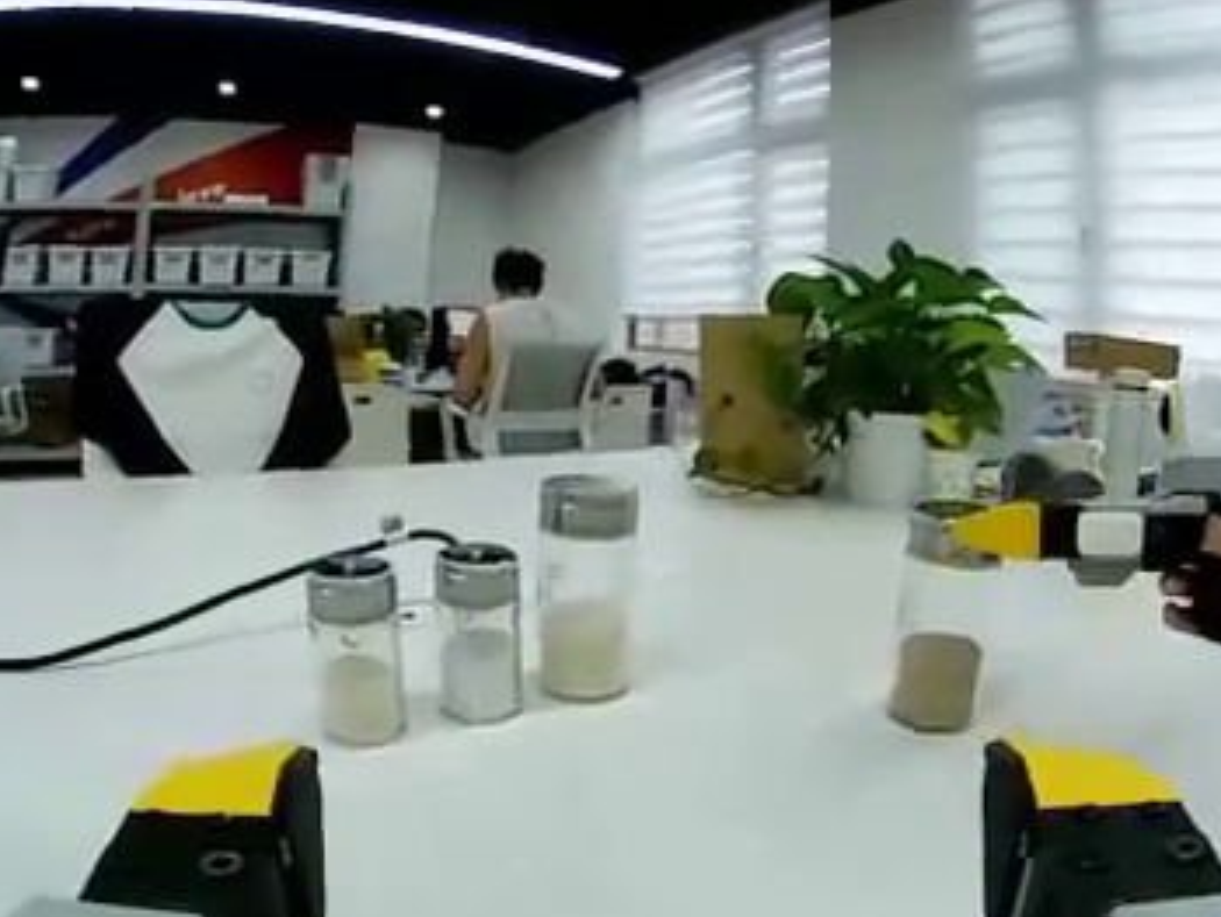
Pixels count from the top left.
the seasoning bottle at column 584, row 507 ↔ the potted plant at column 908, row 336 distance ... 633 mm.
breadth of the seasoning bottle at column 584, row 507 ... 49 mm.
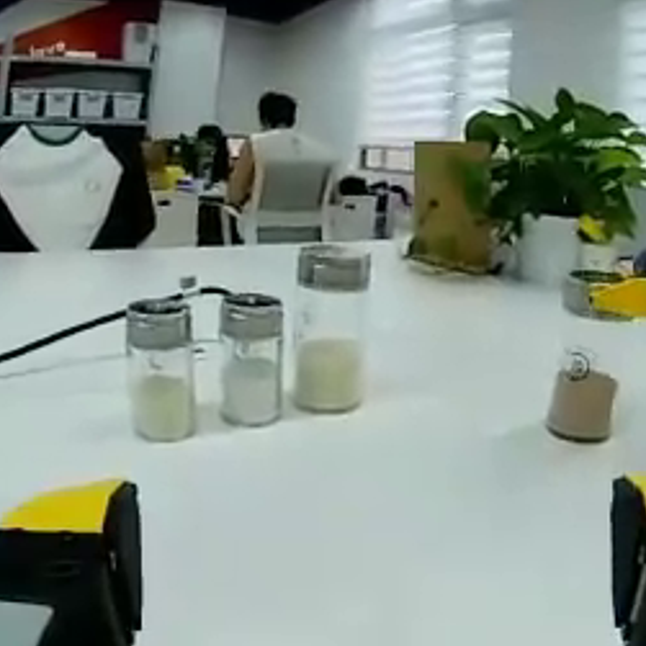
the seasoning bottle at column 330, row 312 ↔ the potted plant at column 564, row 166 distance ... 632 mm.
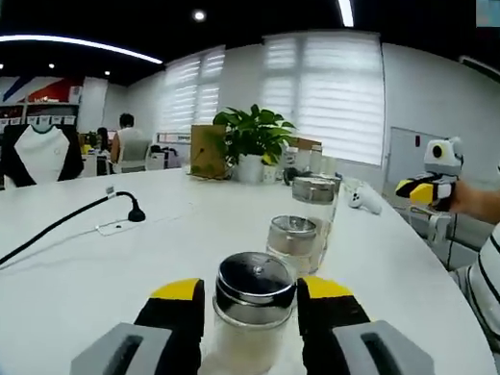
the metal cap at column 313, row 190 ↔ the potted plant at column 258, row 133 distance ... 693 mm.
